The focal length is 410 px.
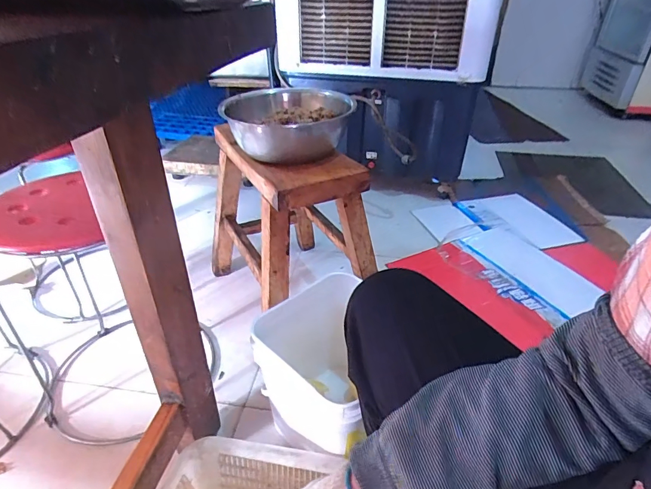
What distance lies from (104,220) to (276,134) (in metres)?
0.369

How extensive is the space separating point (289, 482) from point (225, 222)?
65.8 centimetres

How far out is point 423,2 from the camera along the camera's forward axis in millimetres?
1175

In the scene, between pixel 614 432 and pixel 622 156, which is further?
pixel 622 156

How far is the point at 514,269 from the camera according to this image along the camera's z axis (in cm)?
131.5

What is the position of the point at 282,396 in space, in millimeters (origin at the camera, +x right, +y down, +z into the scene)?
(-71, 252, 683)

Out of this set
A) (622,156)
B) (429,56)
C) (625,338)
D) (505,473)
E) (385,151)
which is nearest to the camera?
(625,338)

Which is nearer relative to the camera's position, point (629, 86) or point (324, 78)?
point (324, 78)

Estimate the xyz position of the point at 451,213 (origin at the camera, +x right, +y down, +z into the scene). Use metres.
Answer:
(0.470, -0.117, 1.530)

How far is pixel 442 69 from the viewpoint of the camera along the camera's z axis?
1300 millimetres

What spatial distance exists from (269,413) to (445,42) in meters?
1.150

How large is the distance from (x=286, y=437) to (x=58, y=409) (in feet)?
1.533

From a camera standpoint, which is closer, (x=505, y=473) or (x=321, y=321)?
(x=505, y=473)

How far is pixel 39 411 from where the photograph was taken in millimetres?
836

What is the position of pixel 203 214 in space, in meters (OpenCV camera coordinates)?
(-0.458, -0.111, 1.544)

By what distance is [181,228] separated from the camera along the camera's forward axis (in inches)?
59.59

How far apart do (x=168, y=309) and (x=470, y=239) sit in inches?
42.19

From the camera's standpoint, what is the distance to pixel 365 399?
474 millimetres

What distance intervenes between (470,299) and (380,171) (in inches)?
26.81

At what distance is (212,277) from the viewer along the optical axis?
1231mm

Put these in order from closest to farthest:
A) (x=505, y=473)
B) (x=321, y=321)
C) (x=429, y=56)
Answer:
(x=505, y=473) < (x=321, y=321) < (x=429, y=56)

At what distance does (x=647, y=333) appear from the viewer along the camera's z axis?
26.5 cm

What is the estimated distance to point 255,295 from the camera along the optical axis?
1145mm
